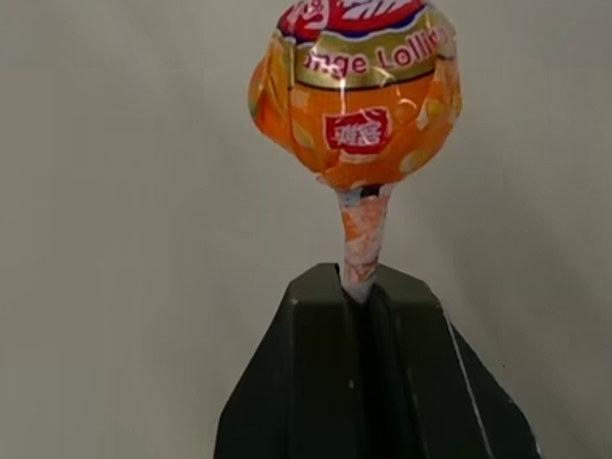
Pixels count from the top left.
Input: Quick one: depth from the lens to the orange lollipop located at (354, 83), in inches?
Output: ~3.0 inches
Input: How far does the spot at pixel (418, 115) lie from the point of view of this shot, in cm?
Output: ~7.7 centimetres
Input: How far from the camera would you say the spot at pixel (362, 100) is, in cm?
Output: ~7.5 centimetres
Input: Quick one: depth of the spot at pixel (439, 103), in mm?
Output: ~78 millimetres
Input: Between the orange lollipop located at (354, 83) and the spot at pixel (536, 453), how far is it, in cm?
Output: ~4.6 centimetres
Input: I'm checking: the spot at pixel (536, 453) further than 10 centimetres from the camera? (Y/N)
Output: N
